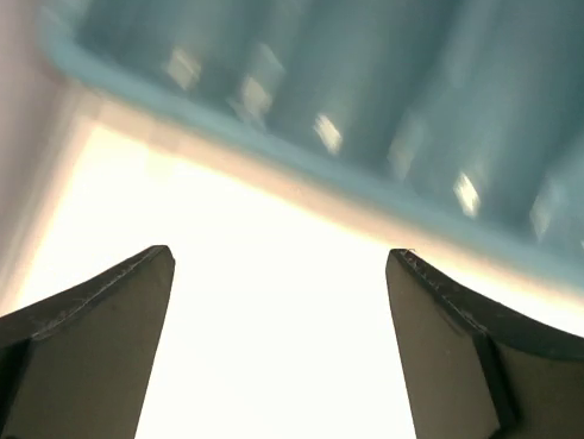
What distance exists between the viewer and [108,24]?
12.62 inches

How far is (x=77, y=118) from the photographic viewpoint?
1.222 feet

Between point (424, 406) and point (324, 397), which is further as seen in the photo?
point (324, 397)

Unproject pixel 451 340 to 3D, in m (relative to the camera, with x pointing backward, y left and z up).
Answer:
(-0.090, -0.031, -0.023)

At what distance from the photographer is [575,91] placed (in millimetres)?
360

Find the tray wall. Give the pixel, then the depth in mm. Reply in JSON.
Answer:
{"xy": [396, 67], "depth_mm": 360}

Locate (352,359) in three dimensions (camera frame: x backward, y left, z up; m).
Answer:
(-0.397, -0.051, -0.119)

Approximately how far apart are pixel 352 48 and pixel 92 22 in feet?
0.62

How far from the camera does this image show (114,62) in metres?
0.29

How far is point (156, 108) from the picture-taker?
288 millimetres

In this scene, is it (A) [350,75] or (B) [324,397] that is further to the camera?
(B) [324,397]

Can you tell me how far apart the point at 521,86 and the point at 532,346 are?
358 millimetres

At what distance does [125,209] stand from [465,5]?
320 mm

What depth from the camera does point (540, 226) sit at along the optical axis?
35.3 centimetres

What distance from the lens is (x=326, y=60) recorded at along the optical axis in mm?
355

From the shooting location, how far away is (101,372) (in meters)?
0.10

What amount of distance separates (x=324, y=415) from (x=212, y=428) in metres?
0.09

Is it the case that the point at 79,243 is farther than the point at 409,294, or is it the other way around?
the point at 79,243
